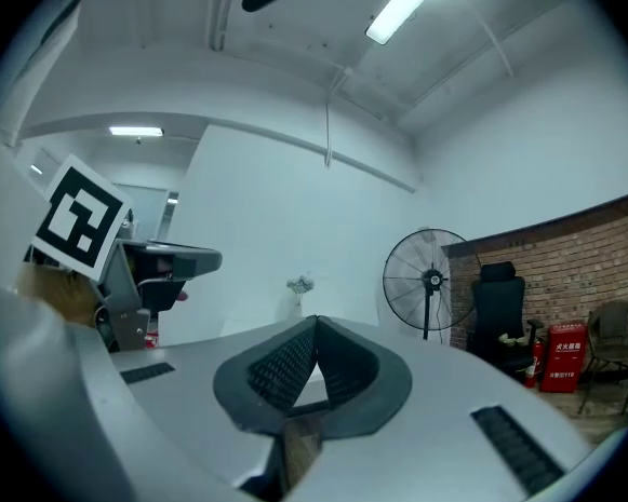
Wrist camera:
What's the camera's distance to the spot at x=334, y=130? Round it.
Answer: 4 feet
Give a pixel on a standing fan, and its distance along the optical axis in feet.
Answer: x=428, y=280, 4 feet
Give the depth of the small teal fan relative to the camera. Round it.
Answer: No small teal fan visible
